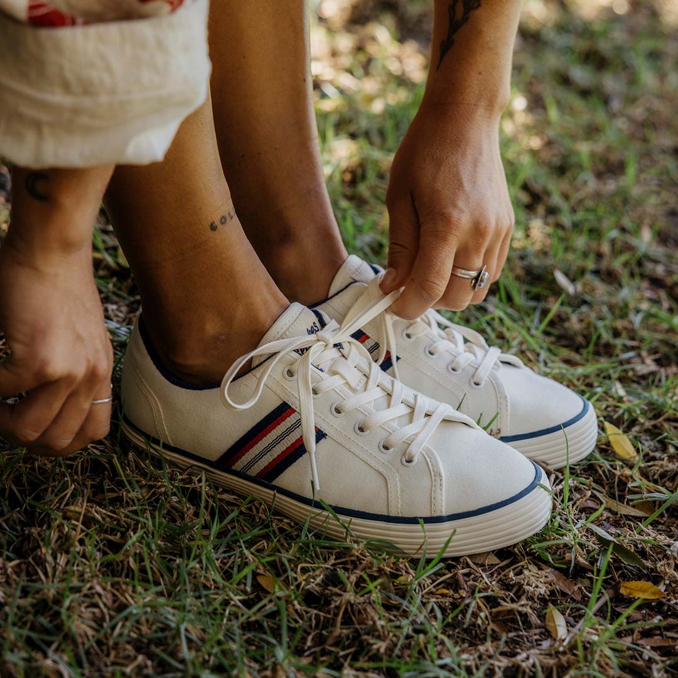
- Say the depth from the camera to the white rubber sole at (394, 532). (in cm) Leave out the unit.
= 65.6
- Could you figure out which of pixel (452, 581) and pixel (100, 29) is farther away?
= pixel (452, 581)
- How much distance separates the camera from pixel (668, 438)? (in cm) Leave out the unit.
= 81.0
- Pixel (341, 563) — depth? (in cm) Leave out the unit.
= 65.4
